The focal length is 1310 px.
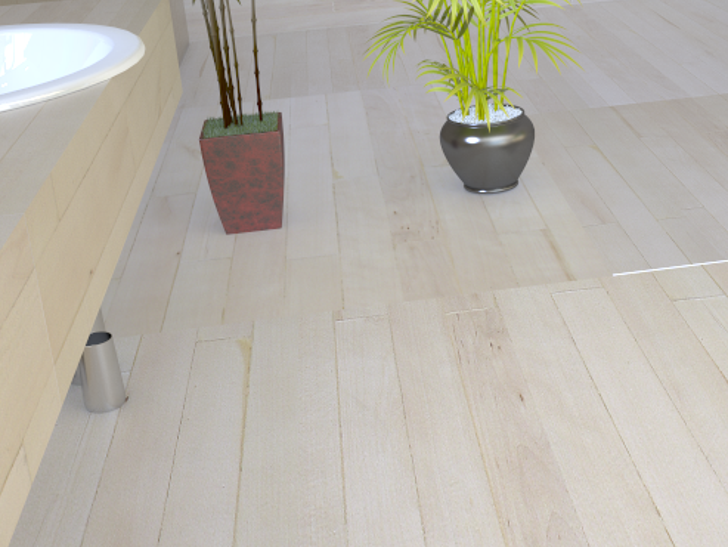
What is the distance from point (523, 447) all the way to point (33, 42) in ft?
3.33

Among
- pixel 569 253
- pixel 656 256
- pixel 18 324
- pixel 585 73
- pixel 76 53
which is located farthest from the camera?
pixel 585 73

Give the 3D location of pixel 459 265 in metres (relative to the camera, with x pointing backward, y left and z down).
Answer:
(-3.04, -0.22, -0.02)

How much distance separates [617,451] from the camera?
7.10 ft

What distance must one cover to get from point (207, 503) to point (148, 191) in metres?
1.83

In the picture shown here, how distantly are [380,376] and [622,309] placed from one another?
0.54 metres

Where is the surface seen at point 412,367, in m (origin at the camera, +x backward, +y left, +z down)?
(-2.56, -0.10, 0.18)

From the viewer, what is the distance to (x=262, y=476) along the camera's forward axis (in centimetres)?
224

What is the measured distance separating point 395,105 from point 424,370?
84.3 inches

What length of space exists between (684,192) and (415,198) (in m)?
1.09

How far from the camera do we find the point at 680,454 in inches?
83.8

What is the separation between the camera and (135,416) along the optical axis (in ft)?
8.23

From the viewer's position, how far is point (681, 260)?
142 inches

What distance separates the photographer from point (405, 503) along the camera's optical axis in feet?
6.89

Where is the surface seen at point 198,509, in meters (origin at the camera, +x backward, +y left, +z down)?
(-2.17, 0.26, 0.37)

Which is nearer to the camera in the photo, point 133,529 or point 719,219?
point 133,529

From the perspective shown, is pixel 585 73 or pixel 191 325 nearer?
pixel 191 325

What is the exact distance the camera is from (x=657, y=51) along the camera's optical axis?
614 cm

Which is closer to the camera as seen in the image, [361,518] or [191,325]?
[361,518]

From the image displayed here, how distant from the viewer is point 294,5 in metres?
7.47

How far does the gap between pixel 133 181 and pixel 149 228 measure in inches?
74.5

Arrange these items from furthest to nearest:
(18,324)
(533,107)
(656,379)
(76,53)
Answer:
(533,107)
(656,379)
(76,53)
(18,324)

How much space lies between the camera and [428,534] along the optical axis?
2.01 m
